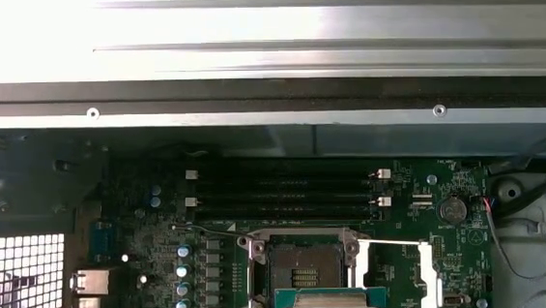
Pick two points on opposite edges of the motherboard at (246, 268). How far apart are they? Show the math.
Real span ≈ 28.4 cm
Edges: (109, 269), (490, 268)
Apparent span = sqrt((490 - 109)^2 + (269 - 268)^2) = 381 px
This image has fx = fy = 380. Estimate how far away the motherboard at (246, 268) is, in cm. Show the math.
Distance from the camera = focal length * real span / apparent span = 380 * 28.4 / 381 = 28.3 cm
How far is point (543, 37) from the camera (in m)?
0.315
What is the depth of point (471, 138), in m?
0.233
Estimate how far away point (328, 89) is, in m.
0.150
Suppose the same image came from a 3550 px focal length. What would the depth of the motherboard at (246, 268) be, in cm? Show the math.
Distance from the camera = focal length * real span / apparent span = 3550 * 28.4 / 381 = 264.6 cm
